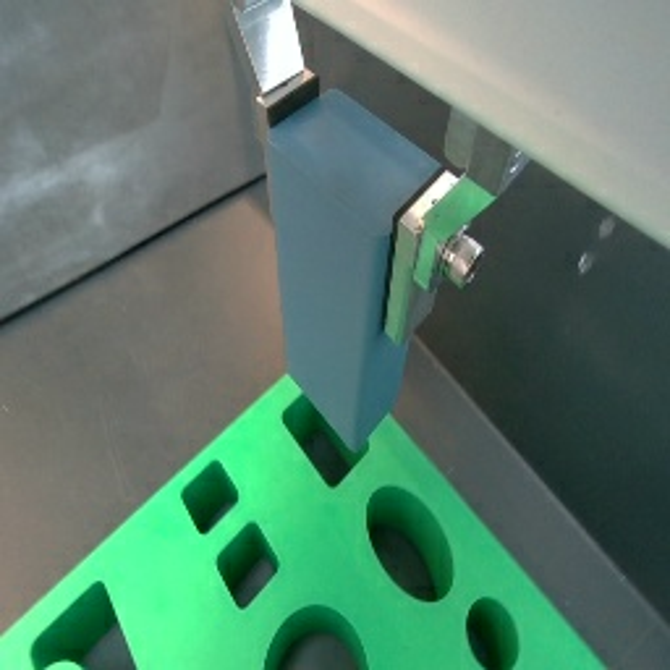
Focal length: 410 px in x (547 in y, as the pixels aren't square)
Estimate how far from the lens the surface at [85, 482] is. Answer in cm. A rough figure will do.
30 centimeters
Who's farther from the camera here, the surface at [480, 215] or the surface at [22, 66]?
The surface at [22, 66]
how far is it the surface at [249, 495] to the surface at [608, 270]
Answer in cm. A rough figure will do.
23 centimeters
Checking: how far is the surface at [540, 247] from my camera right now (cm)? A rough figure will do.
26 centimeters
